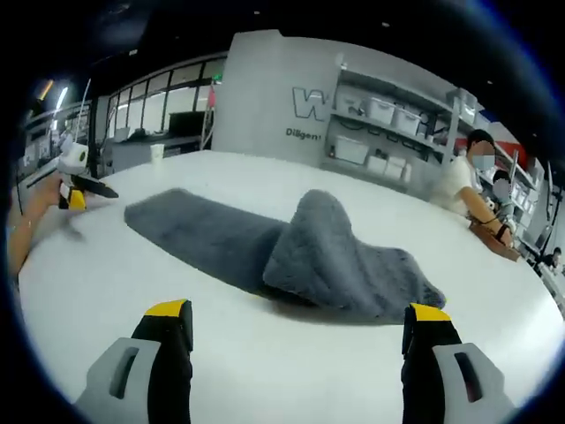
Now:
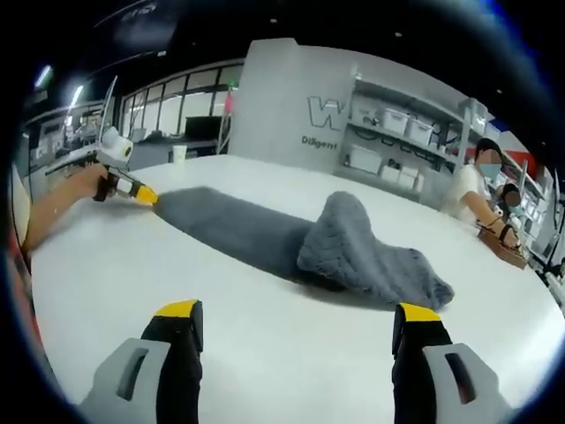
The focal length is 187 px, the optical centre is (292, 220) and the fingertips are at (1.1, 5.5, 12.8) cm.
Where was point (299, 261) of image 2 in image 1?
[265, 275]
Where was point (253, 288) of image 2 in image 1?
[219, 305]
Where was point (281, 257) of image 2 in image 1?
[249, 268]
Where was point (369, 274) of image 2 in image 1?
[347, 288]
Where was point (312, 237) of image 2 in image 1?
[281, 246]
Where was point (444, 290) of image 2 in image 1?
[434, 297]
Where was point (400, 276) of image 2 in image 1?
[385, 284]
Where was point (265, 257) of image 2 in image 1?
[232, 268]
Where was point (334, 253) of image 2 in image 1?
[304, 267]
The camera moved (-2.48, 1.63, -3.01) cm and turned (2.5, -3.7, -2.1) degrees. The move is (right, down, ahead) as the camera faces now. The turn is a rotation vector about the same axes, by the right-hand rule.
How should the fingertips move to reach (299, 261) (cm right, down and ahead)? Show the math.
In image 1: (265, 275)
Lens distortion: small
Without the rotation = (265, 275) rotated by (-2.5, 3.7, 2.1) degrees = (275, 283)
Shift in x = 275 - 299 = -24 px
Pixels from centre = 275 - 292 = -17 px
Depth = (focal length * move right - pixels from centre * move ahead) / shift = (187 * (-2.48) - (-17) * (-3.01)) / (-24) = (-463.76 - 51.17) / (-24) = -514.93 / (-24) = 21.5 cm
Right of the camera = (x - centre x) * depth / focal length = (299 - 292) * 21.5 / 187 = 0.8 cm
Down from the camera = (y - centre y) * depth / focal length = (261 - 220) * 21.5 / 187 = 4.7 cm
Offset = (right, down, depth) - fingertips = (0.8, 4.7, 21.5) - (1.1, 5.5, 12.8) = (-0.3, -0.8, 8.7) cm
Between the fingers? no
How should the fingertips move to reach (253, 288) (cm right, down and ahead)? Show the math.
In image 1: (219, 305)
Lens distortion: too large to triangulate
Depth by eye: about 20.4 cm
Right of the camera: about -4.5 cm
Down from the camera: about 7.9 cm
Offset = (right, down, depth) - fingertips = (-4.5, 7.9, 20.4) - (1.1, 5.5, 12.8) = (-5.6, 2.4, 7.6) cm
Between the fingers? no
